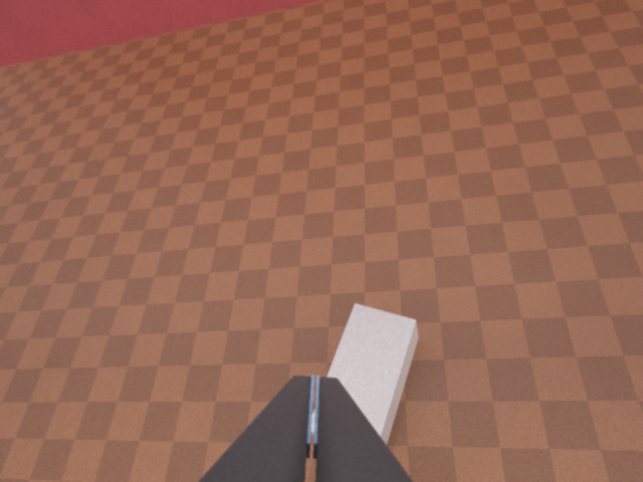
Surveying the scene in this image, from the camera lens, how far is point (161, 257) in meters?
0.279

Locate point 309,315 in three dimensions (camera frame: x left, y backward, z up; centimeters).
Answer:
(0.6, -23.3, -3.9)

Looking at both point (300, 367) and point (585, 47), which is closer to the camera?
point (300, 367)

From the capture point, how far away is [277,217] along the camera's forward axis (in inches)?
10.84

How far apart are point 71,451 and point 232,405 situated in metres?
0.086

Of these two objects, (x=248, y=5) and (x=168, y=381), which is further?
(x=248, y=5)

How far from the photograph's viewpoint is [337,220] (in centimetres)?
26.4

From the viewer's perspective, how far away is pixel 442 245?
238mm

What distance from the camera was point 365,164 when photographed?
11.15 inches

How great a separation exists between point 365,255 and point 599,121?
160 millimetres

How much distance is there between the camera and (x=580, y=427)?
0.178 m

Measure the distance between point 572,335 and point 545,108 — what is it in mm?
148

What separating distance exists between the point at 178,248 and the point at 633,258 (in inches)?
9.81

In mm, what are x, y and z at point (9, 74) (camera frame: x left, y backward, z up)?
(331, -469, 176)

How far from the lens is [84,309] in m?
0.270

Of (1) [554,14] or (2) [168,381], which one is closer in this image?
(2) [168,381]

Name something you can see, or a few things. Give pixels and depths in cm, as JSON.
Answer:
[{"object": "block", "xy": [375, 363], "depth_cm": 19.0}]

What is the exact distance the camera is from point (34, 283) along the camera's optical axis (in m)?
0.292
